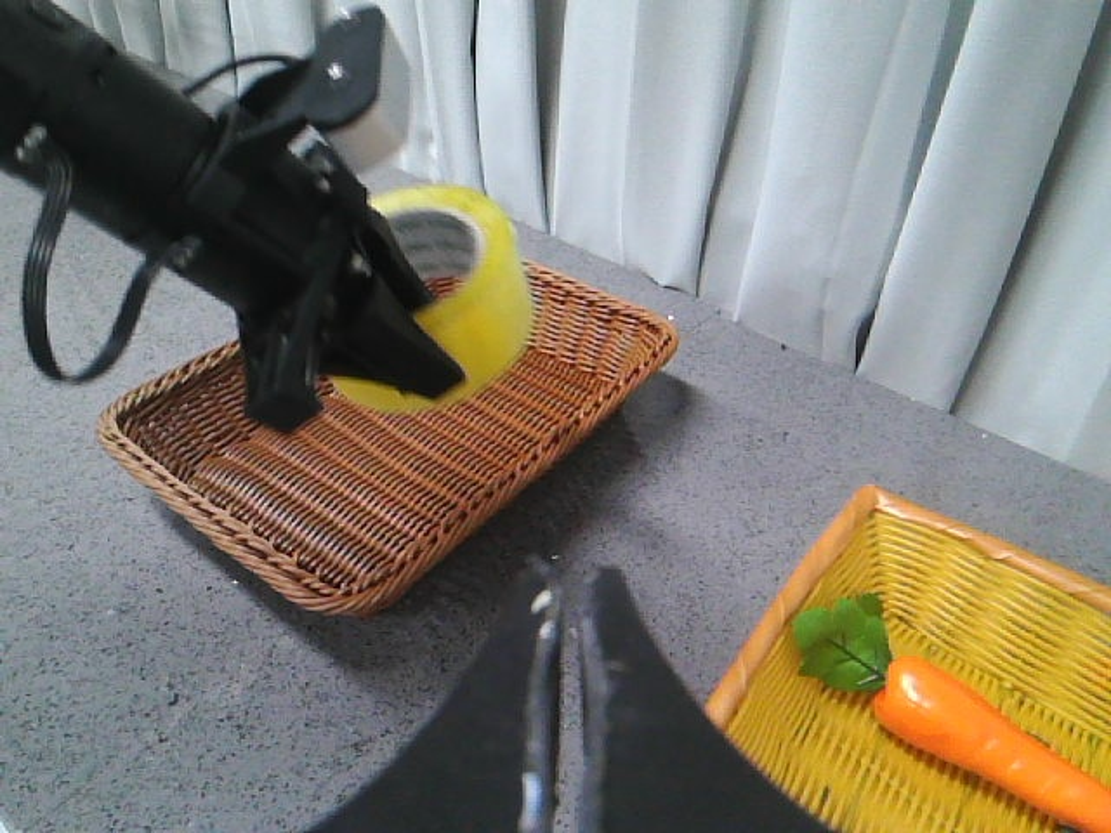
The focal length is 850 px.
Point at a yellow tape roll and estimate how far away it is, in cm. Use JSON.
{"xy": [453, 233], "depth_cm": 42.1}
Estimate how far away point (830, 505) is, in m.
0.581
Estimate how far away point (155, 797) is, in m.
0.408
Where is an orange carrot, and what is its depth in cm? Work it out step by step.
Location: (924, 703)
Edges: (982, 777), (1014, 723)
Apparent size = sqrt((1014 - 982)^2 + (777 - 723)^2) = 63 px
Real size: about 3.0 cm
Depth = focal length * real size / apparent size = 850 * 3.0 / 63 = 40.5 cm
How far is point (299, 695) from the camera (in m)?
0.452
